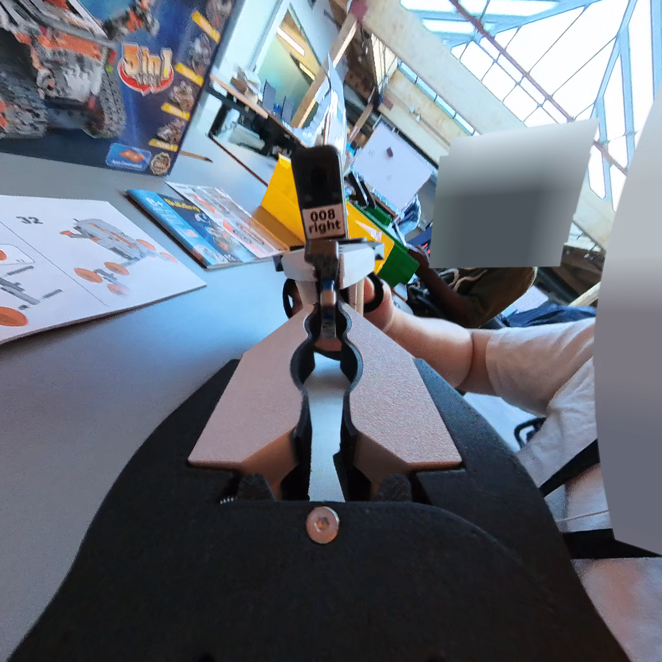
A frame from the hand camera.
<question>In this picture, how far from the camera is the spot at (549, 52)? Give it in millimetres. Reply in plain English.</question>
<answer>The spot at (549, 52) has a depth from the camera of 4883 millimetres.</answer>
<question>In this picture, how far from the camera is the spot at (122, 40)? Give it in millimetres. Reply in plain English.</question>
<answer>The spot at (122, 40) has a depth from the camera of 244 millimetres.</answer>
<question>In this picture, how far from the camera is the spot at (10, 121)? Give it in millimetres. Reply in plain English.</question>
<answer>The spot at (10, 121) has a depth from the camera of 222 millimetres.</answer>
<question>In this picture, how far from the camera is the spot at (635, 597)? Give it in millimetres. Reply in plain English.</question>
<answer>The spot at (635, 597) has a depth from the camera of 173 millimetres.</answer>
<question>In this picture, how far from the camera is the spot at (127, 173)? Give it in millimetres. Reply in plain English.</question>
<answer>The spot at (127, 173) has a depth from the camera of 338 millimetres.</answer>
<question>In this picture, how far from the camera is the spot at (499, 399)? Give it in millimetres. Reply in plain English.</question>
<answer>The spot at (499, 399) has a depth from the camera of 2930 millimetres.</answer>
